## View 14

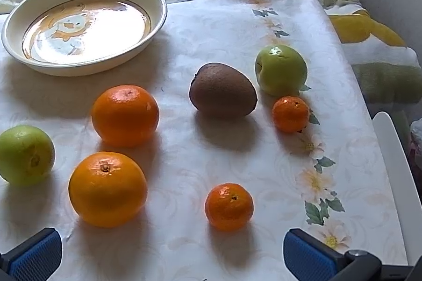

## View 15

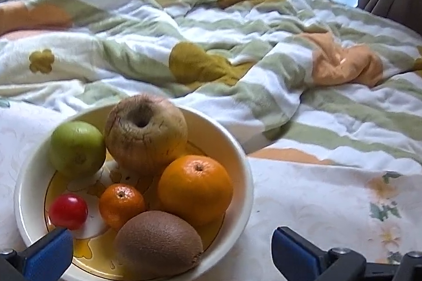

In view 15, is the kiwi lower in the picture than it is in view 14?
yes
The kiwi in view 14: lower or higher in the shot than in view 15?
higher
